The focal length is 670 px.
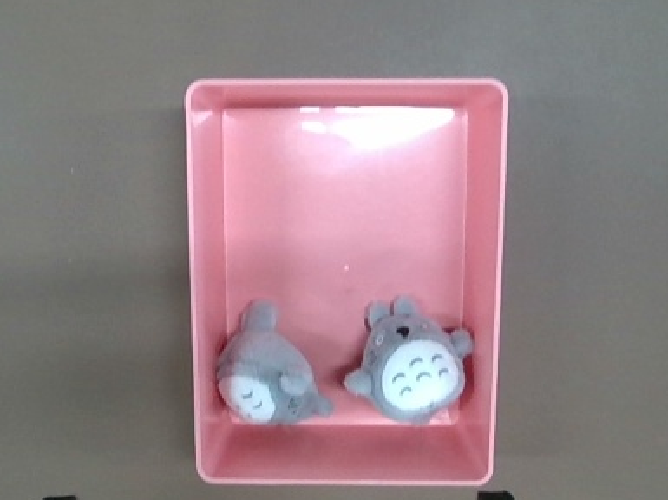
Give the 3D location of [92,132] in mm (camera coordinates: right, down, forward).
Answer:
(-217, -105, 601)

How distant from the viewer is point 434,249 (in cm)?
61.3

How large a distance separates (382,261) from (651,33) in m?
0.30

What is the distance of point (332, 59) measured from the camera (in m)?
0.59

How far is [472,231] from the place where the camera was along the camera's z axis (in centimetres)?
58.6

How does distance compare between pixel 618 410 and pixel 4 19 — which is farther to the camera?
pixel 618 410

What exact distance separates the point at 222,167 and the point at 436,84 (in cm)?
21.0

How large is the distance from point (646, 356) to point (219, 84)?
0.45m

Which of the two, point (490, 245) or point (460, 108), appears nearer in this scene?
point (490, 245)

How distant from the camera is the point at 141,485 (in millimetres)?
645

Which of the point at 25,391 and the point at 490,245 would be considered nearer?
the point at 490,245

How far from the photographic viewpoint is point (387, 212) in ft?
2.00

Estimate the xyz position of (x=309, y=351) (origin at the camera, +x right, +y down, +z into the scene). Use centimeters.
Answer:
(-2.3, 9.5, 62.9)

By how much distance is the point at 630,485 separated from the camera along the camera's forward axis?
640 mm

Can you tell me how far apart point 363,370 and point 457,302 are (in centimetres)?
11.1

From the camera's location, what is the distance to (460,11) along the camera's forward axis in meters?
0.58

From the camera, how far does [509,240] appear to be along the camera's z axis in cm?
61.0

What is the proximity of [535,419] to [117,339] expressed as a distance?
0.40 meters

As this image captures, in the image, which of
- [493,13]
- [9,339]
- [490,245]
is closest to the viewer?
[490,245]

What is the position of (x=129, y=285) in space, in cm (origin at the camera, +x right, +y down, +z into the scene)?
(-19.0, 3.3, 61.9)

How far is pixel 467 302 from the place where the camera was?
0.60m

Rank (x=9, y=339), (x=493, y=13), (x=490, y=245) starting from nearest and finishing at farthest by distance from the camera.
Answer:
(x=490, y=245)
(x=493, y=13)
(x=9, y=339)

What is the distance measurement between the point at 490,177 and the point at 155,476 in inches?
16.54
